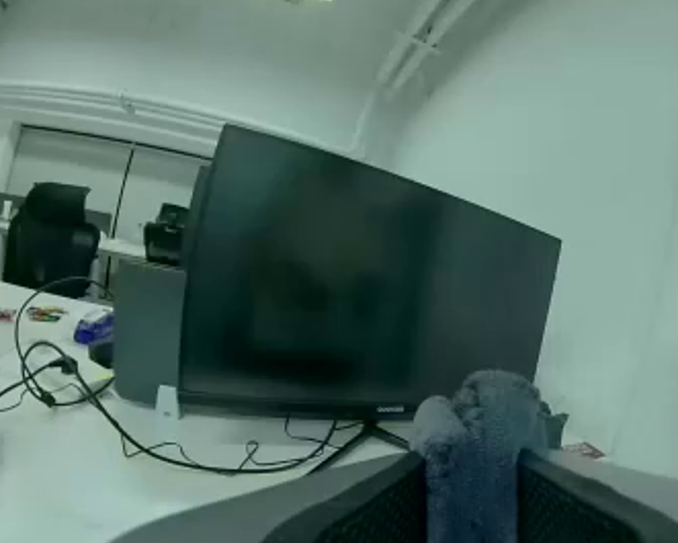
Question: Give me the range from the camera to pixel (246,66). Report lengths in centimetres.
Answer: 292.7 cm

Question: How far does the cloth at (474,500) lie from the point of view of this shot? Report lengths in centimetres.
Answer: 7.3 cm

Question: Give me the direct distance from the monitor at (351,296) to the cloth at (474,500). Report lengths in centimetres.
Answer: 37.3 cm

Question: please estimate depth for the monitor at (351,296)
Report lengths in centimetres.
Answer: 44.3 cm

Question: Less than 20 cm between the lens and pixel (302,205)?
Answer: no

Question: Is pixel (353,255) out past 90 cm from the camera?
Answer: no

